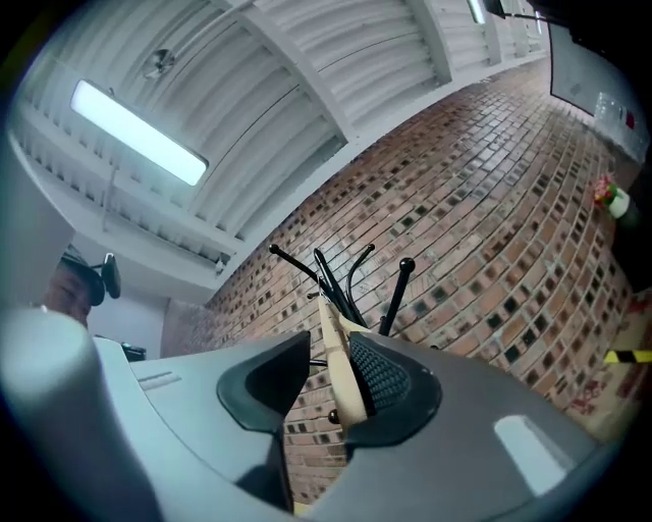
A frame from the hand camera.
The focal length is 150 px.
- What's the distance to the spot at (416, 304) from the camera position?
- It's 469 millimeters away.
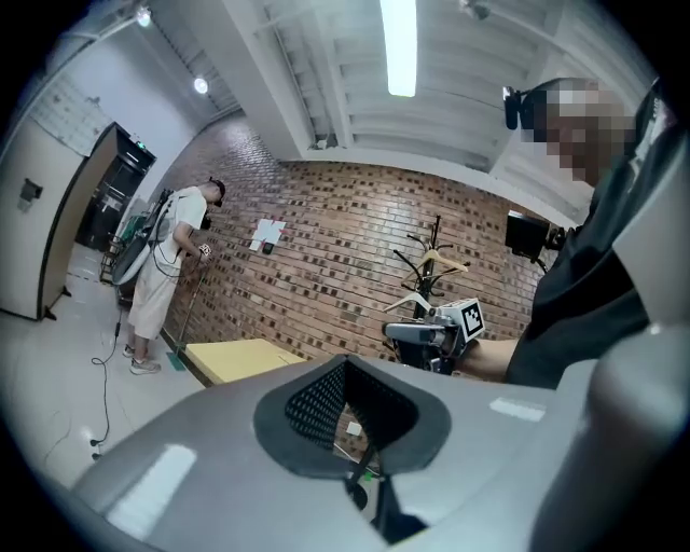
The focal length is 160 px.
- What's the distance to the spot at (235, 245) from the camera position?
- It's 1391 millimeters away.
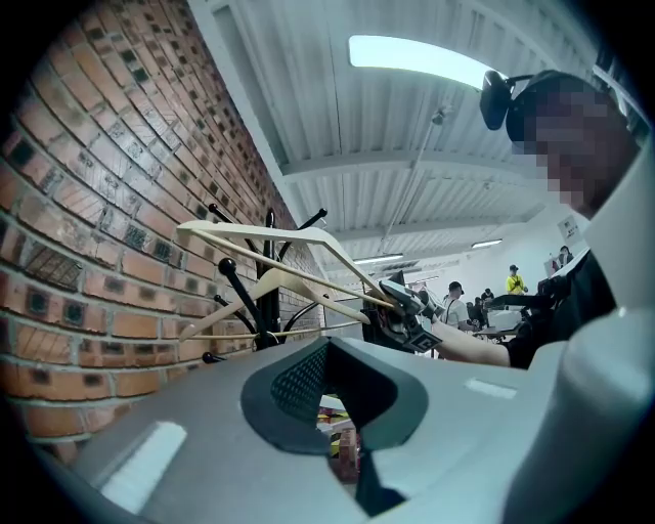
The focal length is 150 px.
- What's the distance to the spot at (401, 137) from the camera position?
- It's 1205 millimeters away.
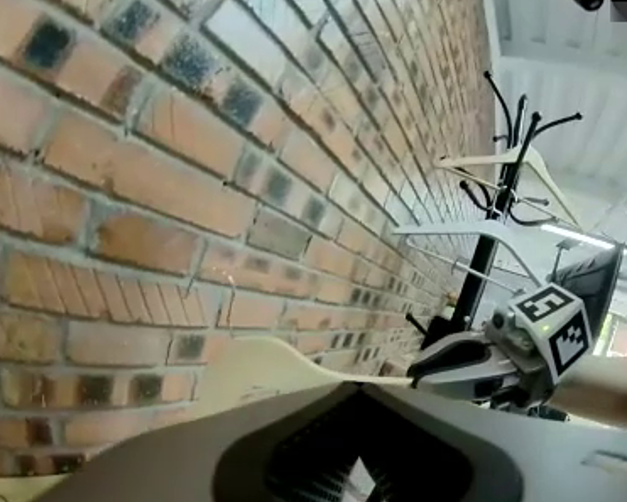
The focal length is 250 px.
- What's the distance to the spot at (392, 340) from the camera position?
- It's 934 millimeters away.
